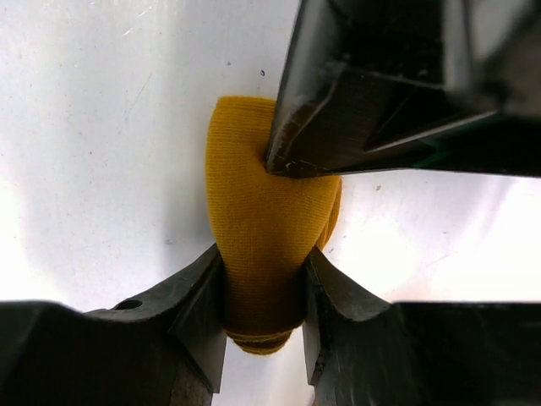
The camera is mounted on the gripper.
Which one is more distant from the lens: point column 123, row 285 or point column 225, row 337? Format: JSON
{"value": "point column 123, row 285"}
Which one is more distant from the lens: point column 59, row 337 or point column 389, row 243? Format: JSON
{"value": "point column 389, row 243"}
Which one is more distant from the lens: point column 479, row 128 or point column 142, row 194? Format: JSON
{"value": "point column 142, row 194"}
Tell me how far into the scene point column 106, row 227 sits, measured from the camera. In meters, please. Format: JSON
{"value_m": 0.139}
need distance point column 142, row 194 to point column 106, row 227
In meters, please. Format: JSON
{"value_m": 0.021}
